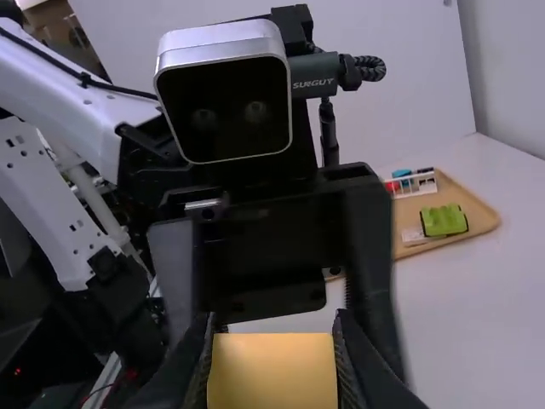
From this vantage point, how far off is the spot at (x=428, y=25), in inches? Depth: 28in.
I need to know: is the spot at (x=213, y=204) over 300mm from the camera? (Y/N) N
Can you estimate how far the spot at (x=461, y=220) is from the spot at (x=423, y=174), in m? Best guess: 0.18m.
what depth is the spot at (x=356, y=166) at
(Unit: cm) Maybe 16cm.
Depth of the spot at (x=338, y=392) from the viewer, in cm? Around 8cm.
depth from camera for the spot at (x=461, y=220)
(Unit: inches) It's roughly 19in from the lens.
